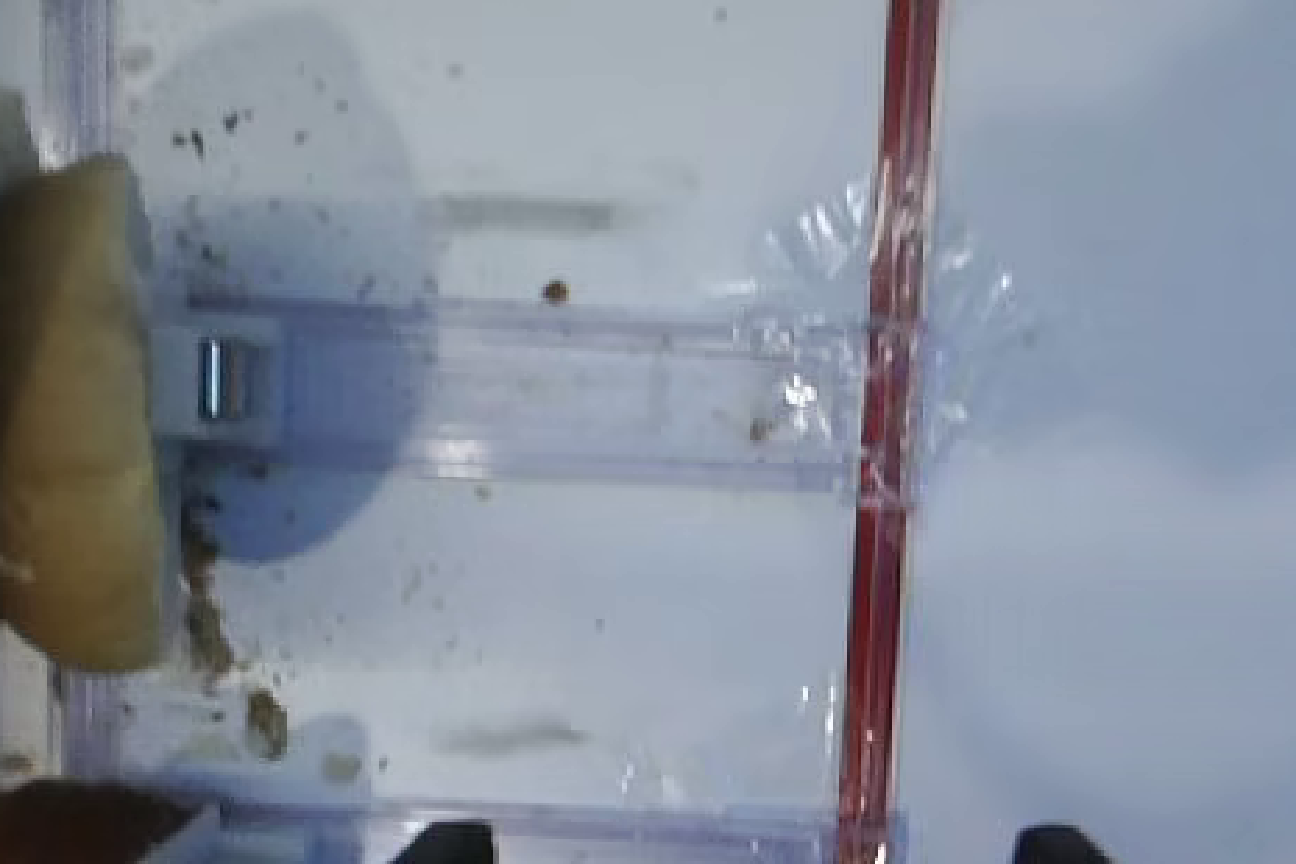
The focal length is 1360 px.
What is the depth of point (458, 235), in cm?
27.5
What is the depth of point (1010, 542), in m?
0.28
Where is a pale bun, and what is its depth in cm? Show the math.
Position in the image: (54, 324)
Edge pixels: (42, 177), (73, 667)
Span in the image = √((73 − 42)² + (667 − 177)²) = 491 px
Real span ≈ 7.5 cm
Distance = focal length × real span / span in the image = 1360 × 7.5 / 491 = 20.8 cm
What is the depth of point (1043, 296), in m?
0.27
